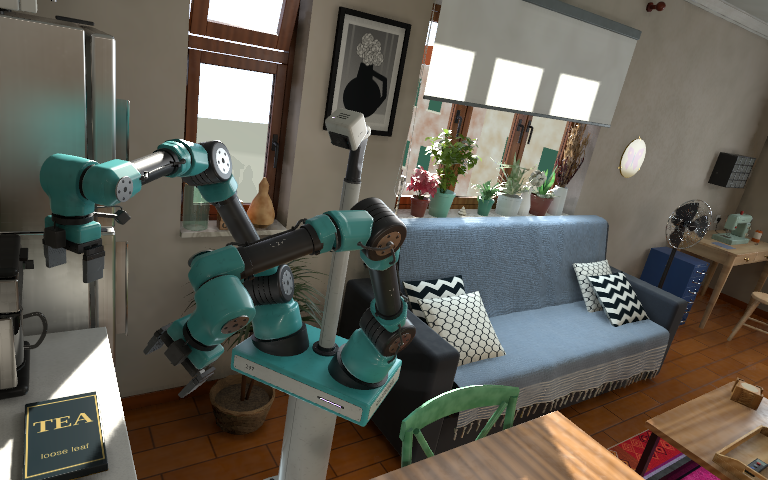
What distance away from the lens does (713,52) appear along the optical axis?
3.943 m

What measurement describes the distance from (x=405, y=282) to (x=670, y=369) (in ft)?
8.037

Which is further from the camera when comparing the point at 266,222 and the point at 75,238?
the point at 266,222

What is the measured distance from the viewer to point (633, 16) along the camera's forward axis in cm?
326.9

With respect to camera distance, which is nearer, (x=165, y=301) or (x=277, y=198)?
(x=165, y=301)

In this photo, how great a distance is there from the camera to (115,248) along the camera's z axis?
136.2cm

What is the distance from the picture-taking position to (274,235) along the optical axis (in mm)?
959

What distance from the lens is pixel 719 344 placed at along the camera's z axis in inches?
169.34

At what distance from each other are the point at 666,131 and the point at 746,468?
2.851 m

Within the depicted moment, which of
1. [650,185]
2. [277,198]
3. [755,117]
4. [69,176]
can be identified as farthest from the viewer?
[755,117]

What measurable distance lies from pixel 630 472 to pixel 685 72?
3549 millimetres

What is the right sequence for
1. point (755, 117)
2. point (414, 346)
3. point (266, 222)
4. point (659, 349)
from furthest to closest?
point (755, 117) > point (659, 349) > point (266, 222) > point (414, 346)

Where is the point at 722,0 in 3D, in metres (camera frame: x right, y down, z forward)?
(2.486, -1.759, 3.627)

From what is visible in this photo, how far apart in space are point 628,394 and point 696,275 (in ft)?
5.591

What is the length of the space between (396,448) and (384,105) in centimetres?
167.2

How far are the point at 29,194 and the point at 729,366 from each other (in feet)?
15.296

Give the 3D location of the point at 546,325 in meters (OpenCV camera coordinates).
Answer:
(0.979, 0.515, 2.976)

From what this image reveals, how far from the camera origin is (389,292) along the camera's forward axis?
4.143 feet

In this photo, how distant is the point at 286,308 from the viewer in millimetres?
1570

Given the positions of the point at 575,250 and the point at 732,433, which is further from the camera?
the point at 575,250

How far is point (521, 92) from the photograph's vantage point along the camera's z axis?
290.1 centimetres

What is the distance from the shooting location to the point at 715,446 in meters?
2.144

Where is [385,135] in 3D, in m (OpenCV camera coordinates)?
(0.008, -0.538, 2.542)
